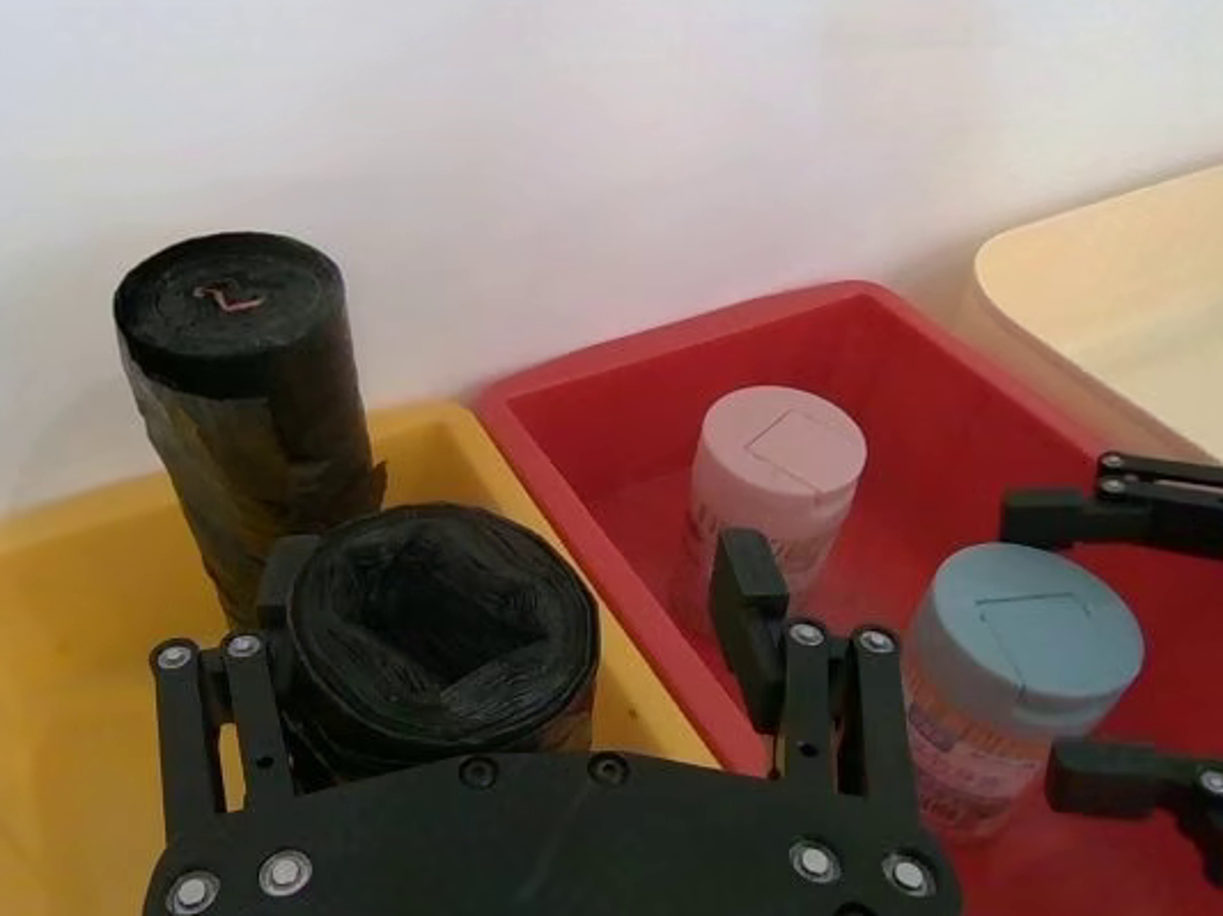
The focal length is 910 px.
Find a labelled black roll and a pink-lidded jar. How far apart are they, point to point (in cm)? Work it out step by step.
Labelled black roll: pixel (232, 320), depth ≈ 18.6 cm
Pink-lidded jar: pixel (779, 460), depth ≈ 28.1 cm
Difference across the image ≈ 14.5 cm
Depth difference = 28.1 - 18.6 = 9.5 cm
Distance = √(difference across the image² + depth difference²) = √(14.5² + 9.5²) = 17.3 cm
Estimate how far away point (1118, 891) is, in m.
0.273
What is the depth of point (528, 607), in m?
0.147
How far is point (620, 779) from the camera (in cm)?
10.8
